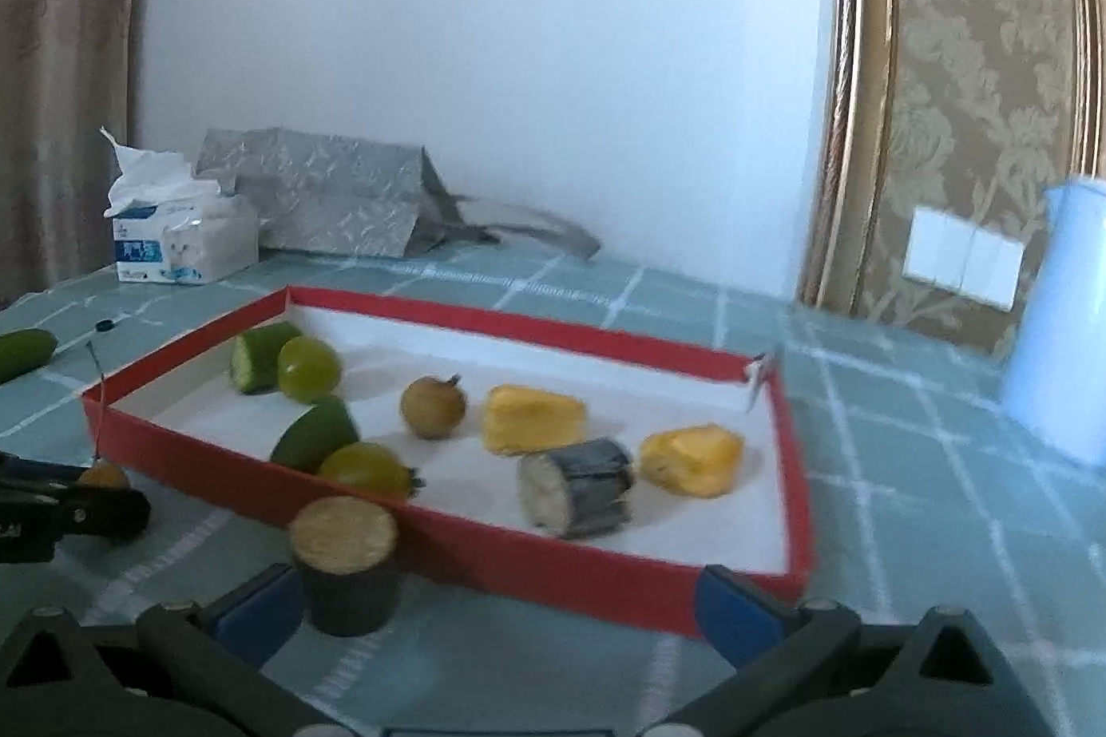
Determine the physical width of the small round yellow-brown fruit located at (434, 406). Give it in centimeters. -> Around 3.2 cm, I'd say.
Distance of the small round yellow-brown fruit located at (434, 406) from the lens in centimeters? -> It's about 27.9 cm away.
